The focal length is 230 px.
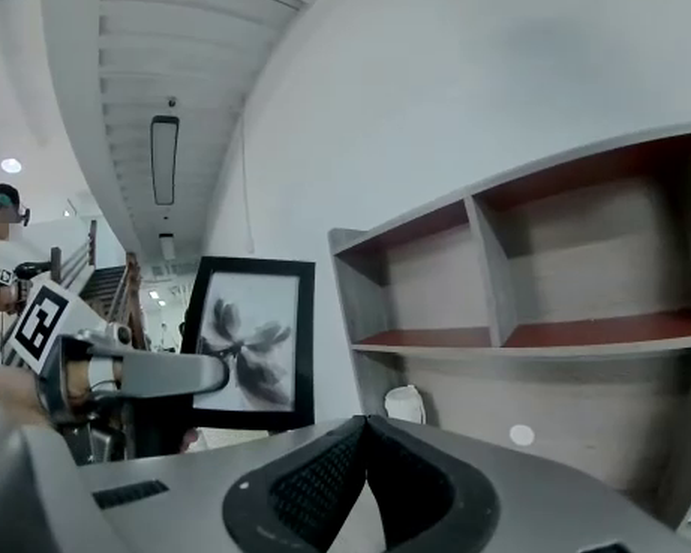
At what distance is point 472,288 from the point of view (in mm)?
389

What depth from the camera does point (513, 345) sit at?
0.24 meters

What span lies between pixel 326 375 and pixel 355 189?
0.67m

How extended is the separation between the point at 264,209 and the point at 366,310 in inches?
36.55

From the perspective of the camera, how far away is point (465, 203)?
0.892ft

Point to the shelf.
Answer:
(604, 333)

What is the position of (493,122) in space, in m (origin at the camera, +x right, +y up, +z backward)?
(0.262, 0.293, -0.330)

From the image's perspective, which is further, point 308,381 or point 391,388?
point 391,388

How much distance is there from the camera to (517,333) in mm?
278

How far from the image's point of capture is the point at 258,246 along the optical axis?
1.29 meters

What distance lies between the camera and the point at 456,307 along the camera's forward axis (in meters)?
0.42

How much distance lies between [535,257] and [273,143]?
1210mm

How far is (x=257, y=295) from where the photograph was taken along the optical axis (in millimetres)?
194

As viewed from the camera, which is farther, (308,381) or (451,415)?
(451,415)

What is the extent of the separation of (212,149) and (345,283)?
2353 mm

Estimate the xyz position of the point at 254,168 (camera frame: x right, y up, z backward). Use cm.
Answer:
(-56.5, 67.1, -131.9)

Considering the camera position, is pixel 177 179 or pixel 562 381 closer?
pixel 562 381

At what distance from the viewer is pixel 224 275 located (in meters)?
0.20
